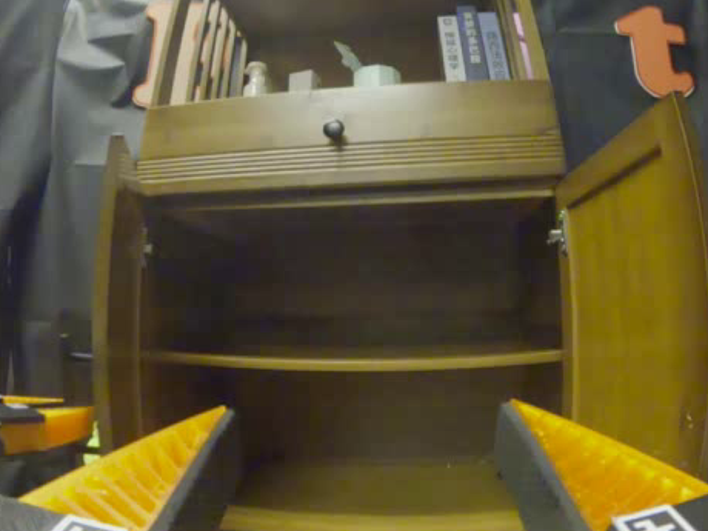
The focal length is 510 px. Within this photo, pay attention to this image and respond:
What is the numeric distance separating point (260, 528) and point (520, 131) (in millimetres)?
652

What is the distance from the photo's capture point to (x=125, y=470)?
0.113 m

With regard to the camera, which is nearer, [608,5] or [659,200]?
[659,200]

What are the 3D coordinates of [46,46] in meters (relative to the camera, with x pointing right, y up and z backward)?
(-0.747, 0.566, -0.903)

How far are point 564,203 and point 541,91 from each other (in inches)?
6.72

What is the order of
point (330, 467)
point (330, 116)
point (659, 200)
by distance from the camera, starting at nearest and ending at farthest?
point (659, 200) → point (330, 116) → point (330, 467)

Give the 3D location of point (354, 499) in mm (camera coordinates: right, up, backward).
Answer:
(0, -400, -665)

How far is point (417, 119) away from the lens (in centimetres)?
56.3

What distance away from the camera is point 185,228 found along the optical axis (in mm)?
702

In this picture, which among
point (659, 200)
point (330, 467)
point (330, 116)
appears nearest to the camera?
point (659, 200)

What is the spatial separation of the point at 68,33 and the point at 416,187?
1.106m

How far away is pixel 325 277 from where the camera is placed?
91.4 centimetres

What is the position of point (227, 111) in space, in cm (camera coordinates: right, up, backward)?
(-16.5, 22.1, -59.0)

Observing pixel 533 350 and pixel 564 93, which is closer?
pixel 533 350

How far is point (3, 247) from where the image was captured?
768 millimetres

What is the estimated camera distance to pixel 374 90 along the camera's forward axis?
57.4cm

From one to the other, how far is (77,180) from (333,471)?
2.809 ft

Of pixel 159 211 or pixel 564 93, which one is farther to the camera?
pixel 564 93

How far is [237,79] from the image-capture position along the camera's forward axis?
1.020 m

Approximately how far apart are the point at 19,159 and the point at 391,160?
0.774 metres

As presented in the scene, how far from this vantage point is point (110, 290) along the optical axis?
1.559 ft

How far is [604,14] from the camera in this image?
3.281 ft

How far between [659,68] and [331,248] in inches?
36.98
